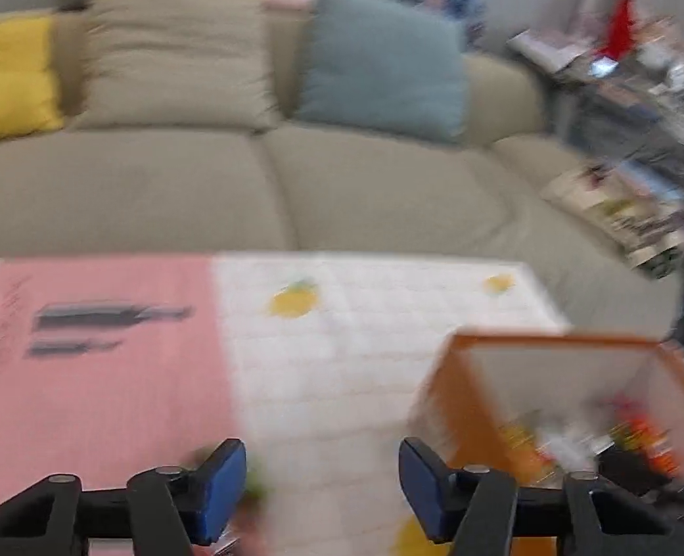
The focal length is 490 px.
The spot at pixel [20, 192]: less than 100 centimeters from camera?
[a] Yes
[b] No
a
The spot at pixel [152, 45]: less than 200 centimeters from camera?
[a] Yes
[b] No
a
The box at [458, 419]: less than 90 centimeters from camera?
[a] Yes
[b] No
a
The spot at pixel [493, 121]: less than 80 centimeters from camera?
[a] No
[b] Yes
a
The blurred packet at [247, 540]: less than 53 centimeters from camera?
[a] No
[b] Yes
b
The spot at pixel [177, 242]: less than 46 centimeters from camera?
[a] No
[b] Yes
a
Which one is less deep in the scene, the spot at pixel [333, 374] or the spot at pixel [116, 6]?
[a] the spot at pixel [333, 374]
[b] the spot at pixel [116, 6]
a
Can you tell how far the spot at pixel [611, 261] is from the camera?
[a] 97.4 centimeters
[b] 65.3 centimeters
a
